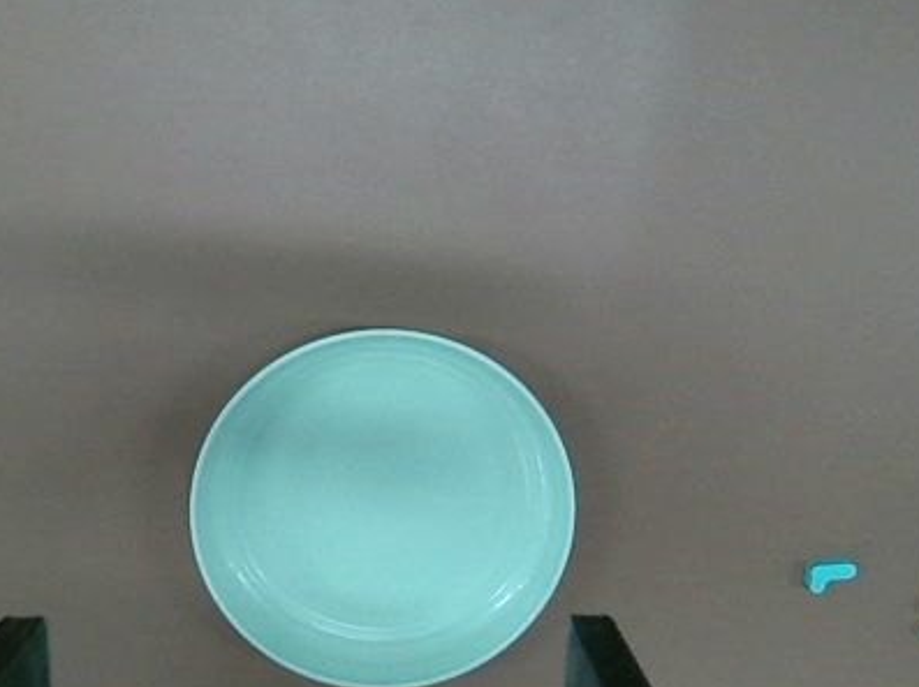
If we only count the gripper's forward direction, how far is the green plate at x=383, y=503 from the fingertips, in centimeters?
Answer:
31.2 cm in the pointing direction.
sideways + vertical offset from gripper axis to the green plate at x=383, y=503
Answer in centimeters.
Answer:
Move the gripper 1.9 cm right and 7.5 cm down.
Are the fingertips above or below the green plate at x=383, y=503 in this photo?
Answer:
In the photo, the fingertips are below the green plate at x=383, y=503.
